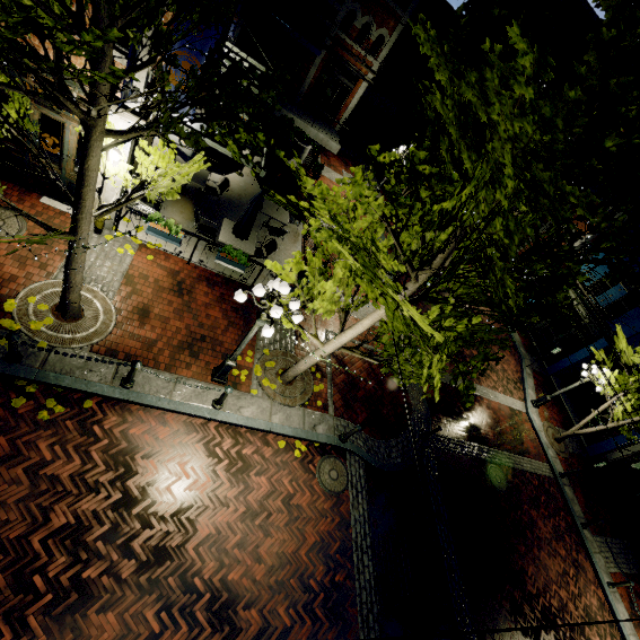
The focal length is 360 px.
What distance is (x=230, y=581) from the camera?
6.89m

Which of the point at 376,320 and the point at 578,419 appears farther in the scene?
the point at 578,419

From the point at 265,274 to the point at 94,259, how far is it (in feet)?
16.4

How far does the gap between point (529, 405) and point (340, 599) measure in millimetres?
14289

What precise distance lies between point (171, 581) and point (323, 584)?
3.25 m

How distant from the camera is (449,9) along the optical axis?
21638 mm

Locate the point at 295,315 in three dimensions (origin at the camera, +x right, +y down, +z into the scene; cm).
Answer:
(-50, -8, 759)

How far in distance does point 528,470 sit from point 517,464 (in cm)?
71

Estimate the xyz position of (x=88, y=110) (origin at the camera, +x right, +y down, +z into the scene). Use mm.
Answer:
(-3220, -2917, 5286)

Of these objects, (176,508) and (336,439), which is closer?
(176,508)

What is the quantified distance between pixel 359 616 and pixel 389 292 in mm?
7412

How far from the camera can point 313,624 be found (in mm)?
7167

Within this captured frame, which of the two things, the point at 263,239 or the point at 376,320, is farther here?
the point at 263,239

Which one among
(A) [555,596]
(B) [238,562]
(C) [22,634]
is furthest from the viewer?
(A) [555,596]

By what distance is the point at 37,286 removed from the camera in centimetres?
823

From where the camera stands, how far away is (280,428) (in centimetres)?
931

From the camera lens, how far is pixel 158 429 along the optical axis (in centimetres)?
789

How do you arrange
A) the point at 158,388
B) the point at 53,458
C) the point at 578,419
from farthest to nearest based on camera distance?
the point at 578,419
the point at 158,388
the point at 53,458

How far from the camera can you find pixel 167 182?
23.2ft

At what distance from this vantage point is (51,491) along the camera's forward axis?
634cm

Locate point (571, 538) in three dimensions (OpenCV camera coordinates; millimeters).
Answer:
(9820, 8547, 13397)

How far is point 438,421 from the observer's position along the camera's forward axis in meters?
13.2

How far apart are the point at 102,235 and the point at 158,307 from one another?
8.37 ft
